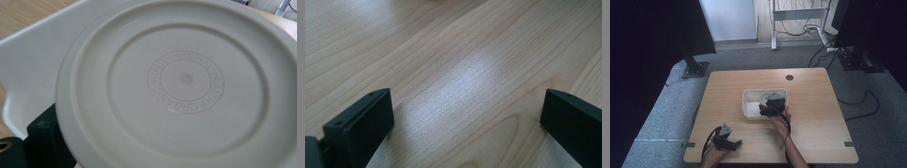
Of pixel (67, 46) and pixel (198, 11), the lower depth value goes to pixel (198, 11).
The z-distance from the camera to pixel (25, 10) is 33.2cm.
With pixel (61, 151) set to zero depth, pixel (49, 64) sits at 9.9cm.
The distance from the camera to pixel (25, 124) comes out to 16.0cm.
The depth at pixel (3, 128) is 19.4cm.
In the real scene, pixel (61, 151) and pixel (49, 64) are separated by 12.1cm, point to point.
